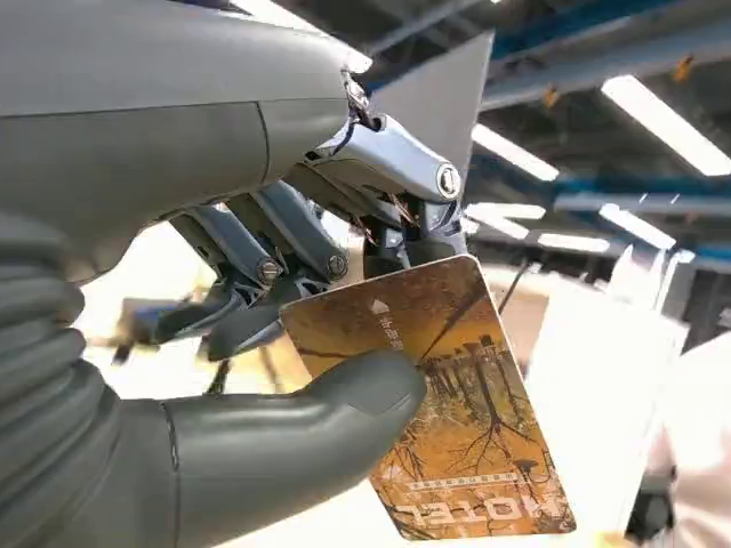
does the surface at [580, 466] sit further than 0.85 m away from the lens nope
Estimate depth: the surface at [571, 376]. 0.47 m
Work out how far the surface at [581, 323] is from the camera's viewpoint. 0.47 m
